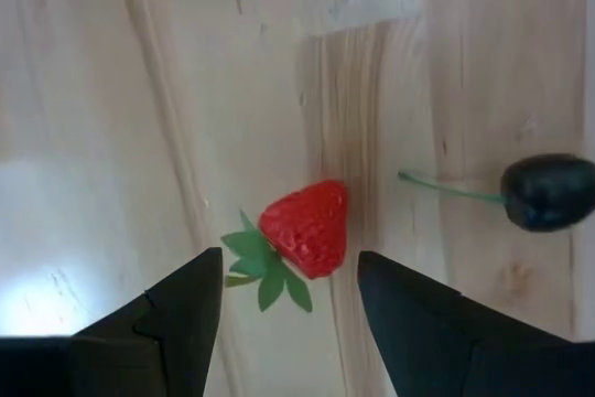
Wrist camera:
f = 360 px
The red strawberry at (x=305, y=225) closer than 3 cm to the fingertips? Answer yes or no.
yes

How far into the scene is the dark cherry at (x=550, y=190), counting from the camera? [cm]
roughly 10.1 cm

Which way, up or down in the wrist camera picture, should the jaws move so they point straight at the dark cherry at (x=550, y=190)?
up

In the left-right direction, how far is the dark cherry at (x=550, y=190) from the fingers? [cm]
right 7.4 cm

